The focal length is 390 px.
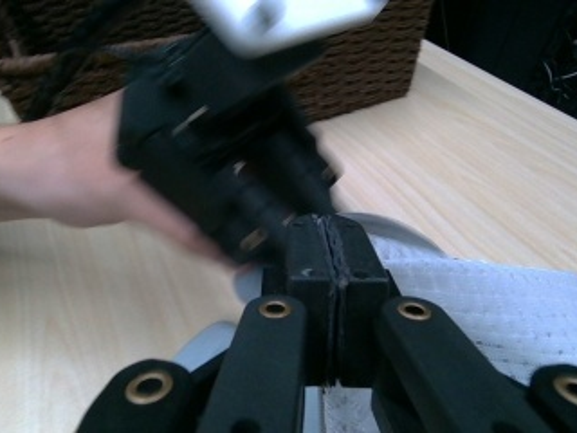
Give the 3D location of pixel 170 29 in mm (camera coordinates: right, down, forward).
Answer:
(-158, -249, 519)

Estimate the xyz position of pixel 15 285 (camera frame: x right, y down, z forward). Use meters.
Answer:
(-0.195, 0.050, 0.274)

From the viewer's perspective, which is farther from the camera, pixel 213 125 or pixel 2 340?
pixel 2 340

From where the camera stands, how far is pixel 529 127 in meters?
0.412

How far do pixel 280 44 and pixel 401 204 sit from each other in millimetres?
258

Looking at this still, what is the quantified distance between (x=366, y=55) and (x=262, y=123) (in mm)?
274

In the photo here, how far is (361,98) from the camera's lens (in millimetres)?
420

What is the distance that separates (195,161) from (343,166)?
24.5 cm

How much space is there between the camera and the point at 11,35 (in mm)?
359

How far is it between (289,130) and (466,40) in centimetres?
141.8

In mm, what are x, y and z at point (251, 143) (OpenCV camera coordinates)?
(-15, -30, 159)

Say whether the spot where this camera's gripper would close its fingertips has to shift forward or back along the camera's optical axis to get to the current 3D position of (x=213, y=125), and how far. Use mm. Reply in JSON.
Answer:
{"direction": "forward", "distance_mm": 23}

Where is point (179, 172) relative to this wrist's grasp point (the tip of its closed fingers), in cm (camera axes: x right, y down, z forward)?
(-4.5, -2.2, 2.2)

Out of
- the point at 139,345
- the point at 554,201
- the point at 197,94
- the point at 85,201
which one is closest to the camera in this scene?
the point at 197,94

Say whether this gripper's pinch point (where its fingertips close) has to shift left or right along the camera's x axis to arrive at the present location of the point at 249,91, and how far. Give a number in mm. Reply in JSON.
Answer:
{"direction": "left", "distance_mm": 19}

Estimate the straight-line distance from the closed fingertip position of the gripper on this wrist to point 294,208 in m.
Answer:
0.057

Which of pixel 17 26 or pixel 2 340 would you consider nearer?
pixel 2 340

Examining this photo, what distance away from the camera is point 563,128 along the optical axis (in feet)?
1.349

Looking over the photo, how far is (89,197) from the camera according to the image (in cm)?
16.3

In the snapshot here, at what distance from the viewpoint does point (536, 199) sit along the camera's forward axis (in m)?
0.340

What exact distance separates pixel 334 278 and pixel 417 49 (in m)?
0.400

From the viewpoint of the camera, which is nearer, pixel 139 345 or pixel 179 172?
pixel 179 172

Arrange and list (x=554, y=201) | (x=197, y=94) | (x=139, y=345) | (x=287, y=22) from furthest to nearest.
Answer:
(x=554, y=201) → (x=139, y=345) → (x=197, y=94) → (x=287, y=22)

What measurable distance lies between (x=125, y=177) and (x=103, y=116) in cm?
2.9

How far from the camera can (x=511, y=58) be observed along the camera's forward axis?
1.262 metres

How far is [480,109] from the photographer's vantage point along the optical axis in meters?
0.435

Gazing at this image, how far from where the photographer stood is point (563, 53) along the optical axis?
4.327 ft
